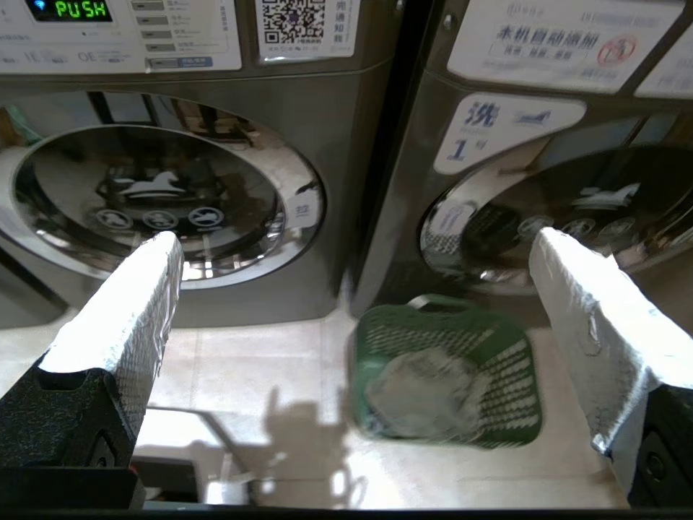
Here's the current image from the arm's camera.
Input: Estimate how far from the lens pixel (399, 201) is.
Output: ~79.0 cm
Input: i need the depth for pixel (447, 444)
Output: ~113.6 cm
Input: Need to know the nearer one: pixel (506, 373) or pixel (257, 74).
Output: Pixel (257, 74)
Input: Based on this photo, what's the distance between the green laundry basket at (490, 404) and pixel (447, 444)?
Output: ~14.0 cm
